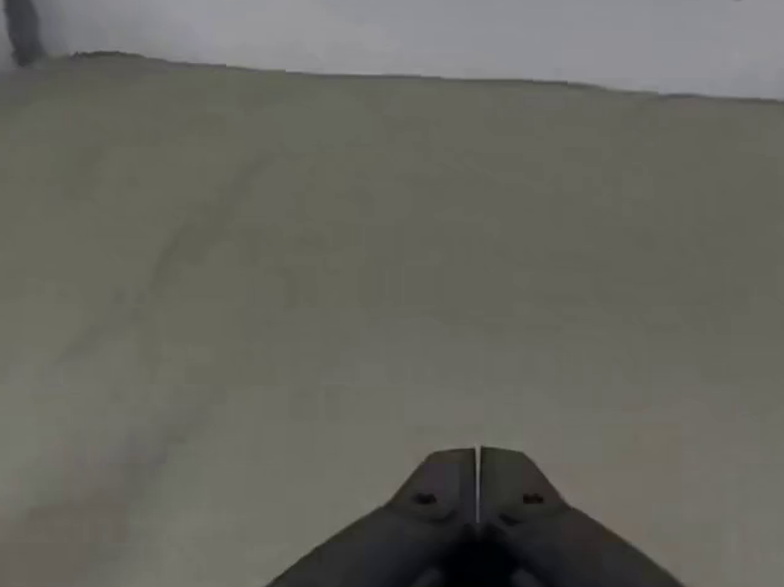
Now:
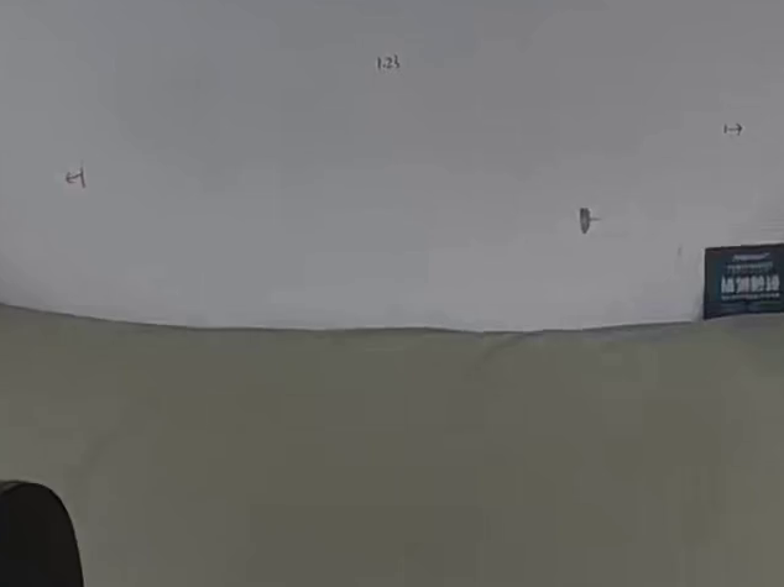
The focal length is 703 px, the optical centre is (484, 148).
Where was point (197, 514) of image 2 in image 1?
[340, 233]
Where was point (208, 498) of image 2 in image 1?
[352, 219]
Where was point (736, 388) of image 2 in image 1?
out of view
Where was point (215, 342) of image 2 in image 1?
[366, 87]
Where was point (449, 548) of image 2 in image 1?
[580, 276]
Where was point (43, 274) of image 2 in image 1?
[198, 28]
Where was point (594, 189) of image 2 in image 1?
out of view
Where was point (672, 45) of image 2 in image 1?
out of view
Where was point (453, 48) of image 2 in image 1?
out of view
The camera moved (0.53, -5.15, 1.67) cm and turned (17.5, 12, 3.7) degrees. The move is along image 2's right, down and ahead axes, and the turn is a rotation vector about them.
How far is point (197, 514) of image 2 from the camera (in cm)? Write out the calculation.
Match in image 1: (340, 233)
Lens distortion: too large to triangulate
Estimated depth ≈ 59.3 cm
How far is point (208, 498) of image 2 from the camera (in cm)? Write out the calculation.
Match in image 1: (352, 219)
Lens distortion: too large to triangulate
Estimated depth ≈ 62.4 cm
